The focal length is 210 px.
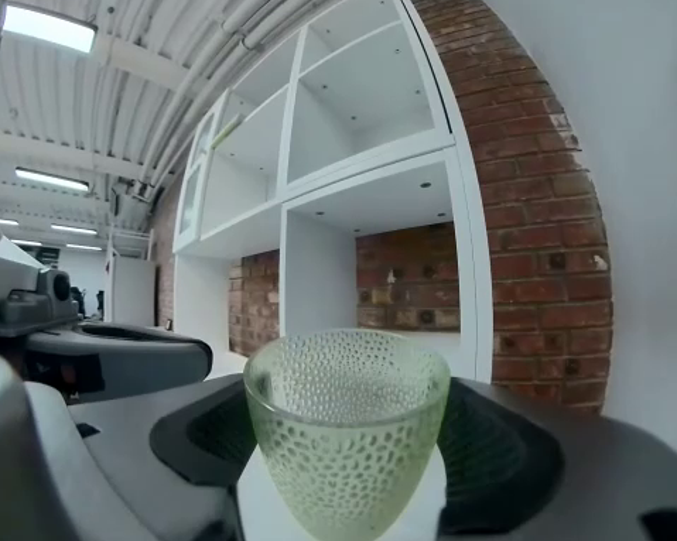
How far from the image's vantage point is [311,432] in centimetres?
5.0

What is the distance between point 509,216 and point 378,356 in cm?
50.9

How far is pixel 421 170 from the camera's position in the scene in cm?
23.3

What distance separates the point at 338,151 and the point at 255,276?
64.7 centimetres

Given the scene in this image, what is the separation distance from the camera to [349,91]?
42.7 cm

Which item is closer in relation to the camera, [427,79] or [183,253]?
[427,79]

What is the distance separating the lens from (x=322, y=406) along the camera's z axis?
101 mm

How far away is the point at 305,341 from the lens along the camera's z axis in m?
0.100

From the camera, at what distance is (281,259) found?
1.152 ft

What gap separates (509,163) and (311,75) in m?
0.517

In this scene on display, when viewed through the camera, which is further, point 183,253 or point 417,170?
point 183,253

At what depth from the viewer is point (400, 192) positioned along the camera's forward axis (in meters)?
0.292

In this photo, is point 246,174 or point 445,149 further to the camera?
point 246,174

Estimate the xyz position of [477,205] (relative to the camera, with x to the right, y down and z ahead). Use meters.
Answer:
(0.140, -0.066, 0.186)

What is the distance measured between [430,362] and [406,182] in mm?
244

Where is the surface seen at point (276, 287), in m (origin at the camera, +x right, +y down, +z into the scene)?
(-0.247, 0.068, 0.834)

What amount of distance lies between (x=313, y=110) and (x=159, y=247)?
286.0cm

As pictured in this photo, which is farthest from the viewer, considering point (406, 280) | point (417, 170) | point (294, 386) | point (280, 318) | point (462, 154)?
point (406, 280)

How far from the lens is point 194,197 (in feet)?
2.185

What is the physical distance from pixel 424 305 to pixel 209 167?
0.792 meters

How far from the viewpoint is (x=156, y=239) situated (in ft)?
8.077

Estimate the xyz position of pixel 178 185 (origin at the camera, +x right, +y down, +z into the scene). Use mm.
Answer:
(-1812, -940, 2027)

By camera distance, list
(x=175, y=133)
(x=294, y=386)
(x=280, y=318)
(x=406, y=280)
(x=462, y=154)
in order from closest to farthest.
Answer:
1. (x=294, y=386)
2. (x=462, y=154)
3. (x=280, y=318)
4. (x=406, y=280)
5. (x=175, y=133)
